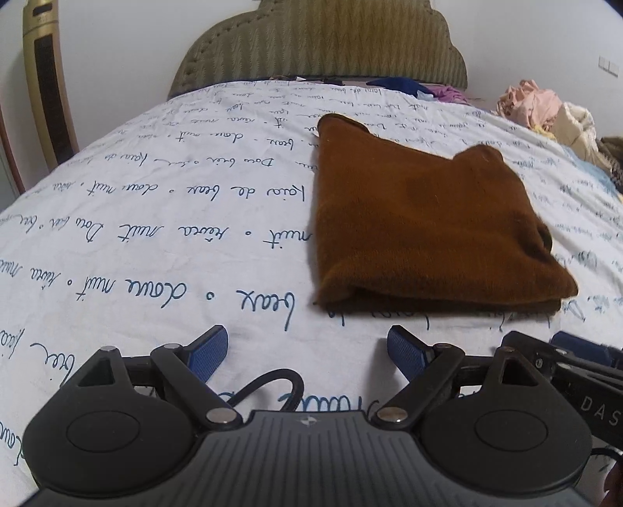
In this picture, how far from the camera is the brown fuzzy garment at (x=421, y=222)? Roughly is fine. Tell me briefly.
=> Around 0.17 m.
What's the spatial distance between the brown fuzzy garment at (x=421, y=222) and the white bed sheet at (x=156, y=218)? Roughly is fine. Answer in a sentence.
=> They're about 0.20 m apart.
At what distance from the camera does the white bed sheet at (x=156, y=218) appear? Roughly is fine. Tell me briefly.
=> 0.22 m from the camera.
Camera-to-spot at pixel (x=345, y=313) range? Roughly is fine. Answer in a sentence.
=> That's 0.16 m.
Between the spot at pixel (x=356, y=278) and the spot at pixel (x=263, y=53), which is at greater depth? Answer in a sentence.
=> The spot at pixel (x=263, y=53) is the more distant one.
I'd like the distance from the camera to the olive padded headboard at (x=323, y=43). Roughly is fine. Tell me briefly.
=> Roughly 1.08 m.
